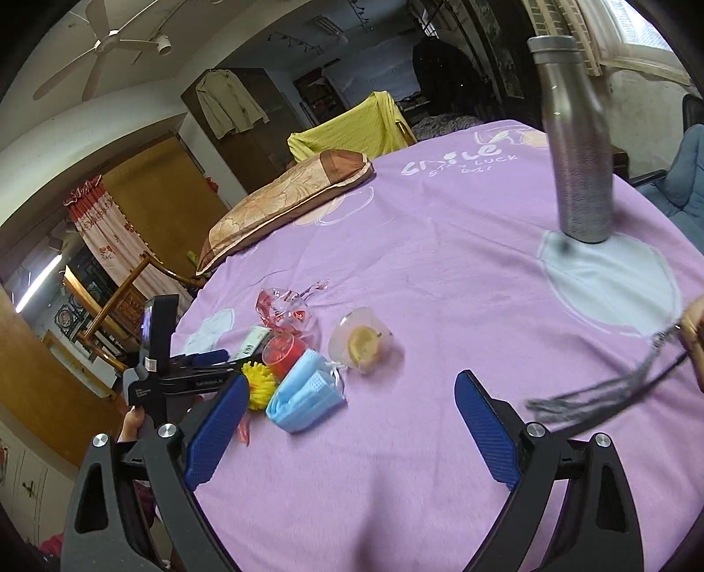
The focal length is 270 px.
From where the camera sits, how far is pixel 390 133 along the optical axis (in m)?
1.121

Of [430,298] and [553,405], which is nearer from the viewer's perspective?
[553,405]

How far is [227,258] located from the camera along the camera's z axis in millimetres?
716

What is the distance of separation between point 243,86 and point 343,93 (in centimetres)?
310.1

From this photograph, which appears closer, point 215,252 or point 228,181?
point 215,252

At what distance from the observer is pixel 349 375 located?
24.6 centimetres

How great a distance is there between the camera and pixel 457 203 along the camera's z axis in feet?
1.192

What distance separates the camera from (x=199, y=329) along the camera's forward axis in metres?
0.499

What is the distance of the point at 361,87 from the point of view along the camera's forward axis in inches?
148.66

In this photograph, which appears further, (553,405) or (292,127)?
(292,127)

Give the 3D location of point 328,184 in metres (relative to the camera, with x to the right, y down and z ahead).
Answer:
(-0.066, -0.298, 0.651)

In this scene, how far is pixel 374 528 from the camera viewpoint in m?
0.133

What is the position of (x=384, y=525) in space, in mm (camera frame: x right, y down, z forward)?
(20, 148, 132)

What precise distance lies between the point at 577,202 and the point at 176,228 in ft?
8.259

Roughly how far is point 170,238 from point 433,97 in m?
2.611

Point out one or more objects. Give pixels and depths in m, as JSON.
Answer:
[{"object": "purple-clothed table", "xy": [440, 273], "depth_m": 0.283}]

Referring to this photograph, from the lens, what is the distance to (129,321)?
87.3cm

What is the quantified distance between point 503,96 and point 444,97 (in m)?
0.602
